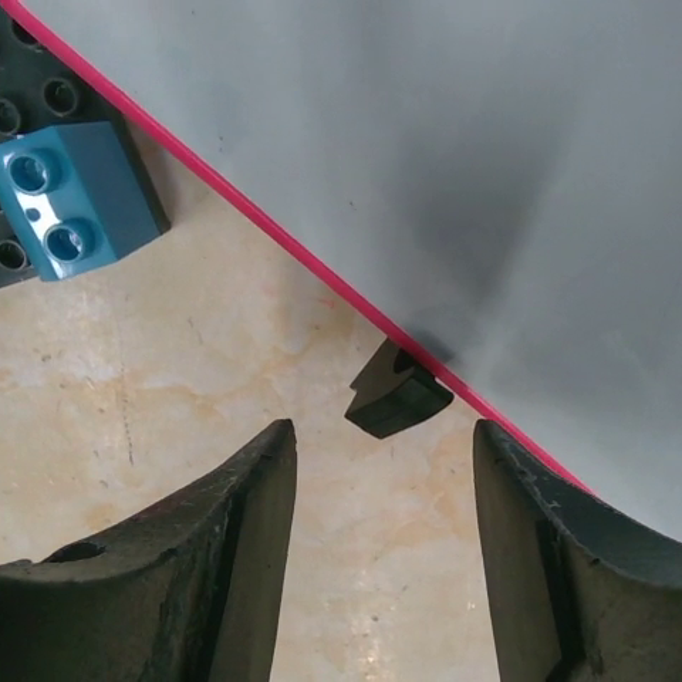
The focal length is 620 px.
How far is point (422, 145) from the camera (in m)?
0.17
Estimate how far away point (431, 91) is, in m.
0.17
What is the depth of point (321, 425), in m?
0.20
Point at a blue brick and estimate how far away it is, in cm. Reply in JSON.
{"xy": [57, 171], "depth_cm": 13.4}
